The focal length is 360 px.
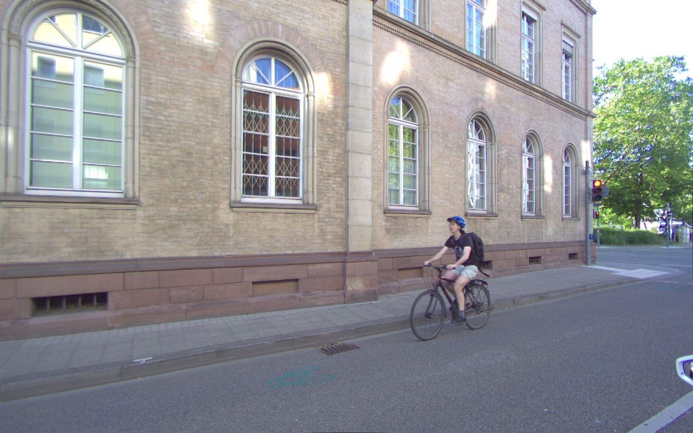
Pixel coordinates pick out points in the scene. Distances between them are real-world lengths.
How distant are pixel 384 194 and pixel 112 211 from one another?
199 inches

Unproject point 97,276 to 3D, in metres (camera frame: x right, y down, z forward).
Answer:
(-3.54, 0.77, 5.00)

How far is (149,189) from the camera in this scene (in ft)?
17.7

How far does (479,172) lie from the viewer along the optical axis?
10.7 m

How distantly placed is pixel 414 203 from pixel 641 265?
11.0 metres

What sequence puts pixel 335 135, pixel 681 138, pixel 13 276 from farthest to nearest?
pixel 681 138 → pixel 335 135 → pixel 13 276

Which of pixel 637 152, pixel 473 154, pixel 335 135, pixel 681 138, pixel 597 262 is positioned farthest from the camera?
pixel 637 152

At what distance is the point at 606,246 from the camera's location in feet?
81.4

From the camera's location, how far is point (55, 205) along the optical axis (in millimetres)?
4840

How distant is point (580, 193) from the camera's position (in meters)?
14.5

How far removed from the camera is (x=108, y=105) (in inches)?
227

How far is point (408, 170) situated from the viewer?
894cm

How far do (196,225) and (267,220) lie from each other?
1150 mm

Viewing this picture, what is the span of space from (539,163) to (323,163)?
915cm

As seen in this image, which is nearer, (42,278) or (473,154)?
(42,278)

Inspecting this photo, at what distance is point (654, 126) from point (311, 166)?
3253 centimetres

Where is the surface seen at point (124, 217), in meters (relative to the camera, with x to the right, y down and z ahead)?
(-3.30, -0.03, 5.23)

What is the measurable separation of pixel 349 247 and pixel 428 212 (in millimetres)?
2794

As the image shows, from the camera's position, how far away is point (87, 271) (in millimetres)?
4930

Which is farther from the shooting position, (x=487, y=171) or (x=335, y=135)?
(x=487, y=171)

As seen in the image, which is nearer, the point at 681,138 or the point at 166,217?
the point at 166,217

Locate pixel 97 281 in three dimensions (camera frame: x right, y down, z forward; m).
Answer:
(-3.53, 0.84, 4.98)

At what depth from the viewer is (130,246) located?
527 cm
